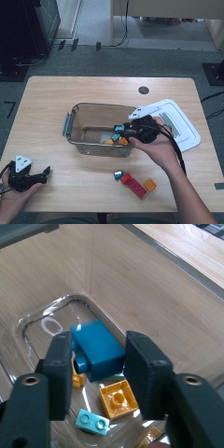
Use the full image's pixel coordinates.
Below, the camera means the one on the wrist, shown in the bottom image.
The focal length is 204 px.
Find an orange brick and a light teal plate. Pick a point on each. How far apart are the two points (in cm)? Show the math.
Orange brick: pixel (117, 399), depth ≈ 21.8 cm
Light teal plate: pixel (93, 421), depth ≈ 20.4 cm
Gap across the image ≈ 3.1 cm
Depth gap = 21.8 - 20.4 = 1.4 cm
Distance = sqrt(gap across the image^2 + depth gap^2) = sqrt(3.1^2 + 1.4^2) = 3.4 cm
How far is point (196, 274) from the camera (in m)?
0.155
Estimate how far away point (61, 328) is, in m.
0.285
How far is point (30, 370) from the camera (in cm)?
25.5
